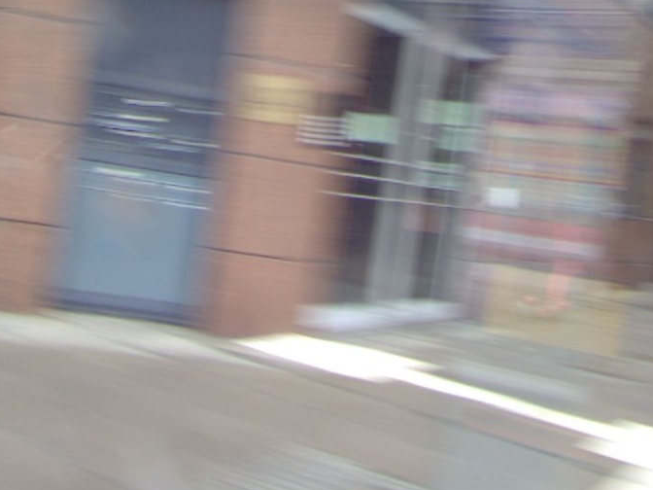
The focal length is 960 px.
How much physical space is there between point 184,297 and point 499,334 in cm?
336

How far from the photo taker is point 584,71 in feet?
8.39

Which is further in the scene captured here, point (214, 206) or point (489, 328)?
point (489, 328)

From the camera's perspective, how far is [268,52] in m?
6.62

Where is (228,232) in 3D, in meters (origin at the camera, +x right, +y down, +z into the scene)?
(-0.68, -0.09, 6.71)

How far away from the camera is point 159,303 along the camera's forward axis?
680 cm

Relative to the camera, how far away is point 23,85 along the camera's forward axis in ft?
20.9

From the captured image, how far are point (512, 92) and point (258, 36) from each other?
3.64 meters

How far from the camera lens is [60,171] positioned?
6.49 metres

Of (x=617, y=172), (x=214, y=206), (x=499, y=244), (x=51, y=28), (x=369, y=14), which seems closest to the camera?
(x=51, y=28)

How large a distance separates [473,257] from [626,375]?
2135mm

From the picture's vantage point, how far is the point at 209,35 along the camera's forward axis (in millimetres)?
6690

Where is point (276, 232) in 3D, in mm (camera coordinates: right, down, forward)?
(-350, -92, 6791)

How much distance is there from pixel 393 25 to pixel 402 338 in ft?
8.18

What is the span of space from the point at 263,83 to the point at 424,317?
10.4 ft

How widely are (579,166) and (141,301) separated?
15.3 feet

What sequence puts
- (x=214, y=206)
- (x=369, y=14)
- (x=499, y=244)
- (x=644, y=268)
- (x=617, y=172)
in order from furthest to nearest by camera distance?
1. (x=644, y=268)
2. (x=617, y=172)
3. (x=499, y=244)
4. (x=369, y=14)
5. (x=214, y=206)

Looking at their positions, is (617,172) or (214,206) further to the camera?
(617,172)

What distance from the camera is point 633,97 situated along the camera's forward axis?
41.1 feet

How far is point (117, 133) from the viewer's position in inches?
260

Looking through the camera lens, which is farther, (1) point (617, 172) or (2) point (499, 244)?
(1) point (617, 172)

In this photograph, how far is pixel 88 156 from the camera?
6.63m

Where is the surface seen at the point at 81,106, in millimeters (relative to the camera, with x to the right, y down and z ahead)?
(-1667, -915, 6559)
